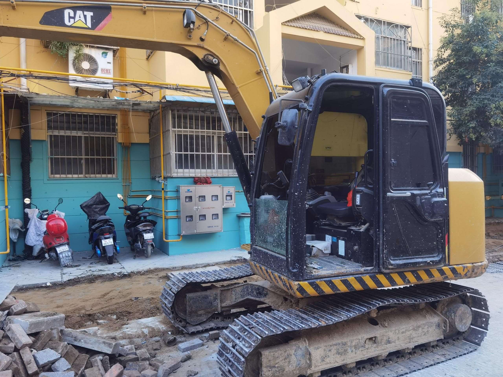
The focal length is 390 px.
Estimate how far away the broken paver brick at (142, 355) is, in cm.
349.0
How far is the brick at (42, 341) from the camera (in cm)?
364.0
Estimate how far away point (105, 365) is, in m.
3.240
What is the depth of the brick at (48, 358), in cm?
310.0
